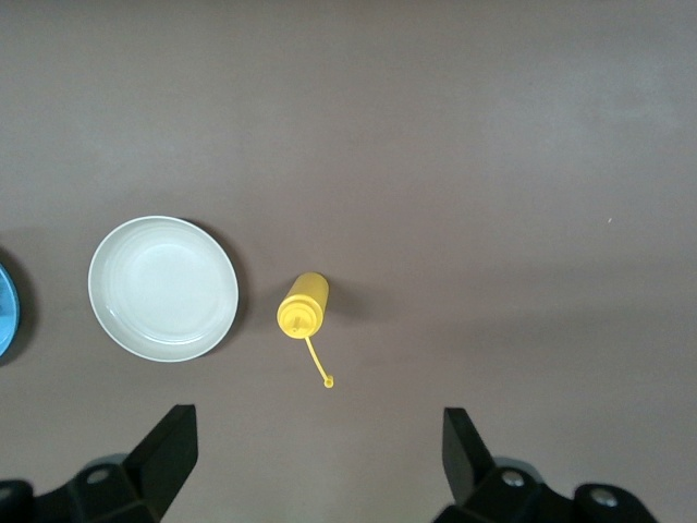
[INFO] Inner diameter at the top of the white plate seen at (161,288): 18.5 cm
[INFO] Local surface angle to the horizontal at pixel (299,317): 12 deg
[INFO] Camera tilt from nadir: 10 deg
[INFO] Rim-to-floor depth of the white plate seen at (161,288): 1.8 cm
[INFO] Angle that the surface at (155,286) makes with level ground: 2 deg
